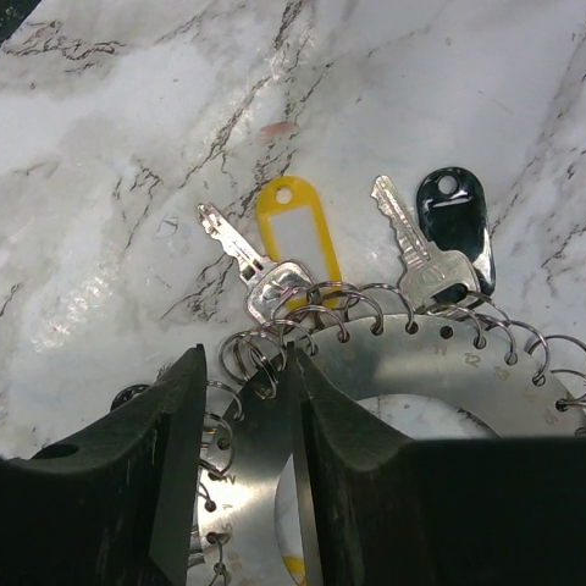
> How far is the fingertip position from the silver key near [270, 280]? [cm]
3.1 centimeters
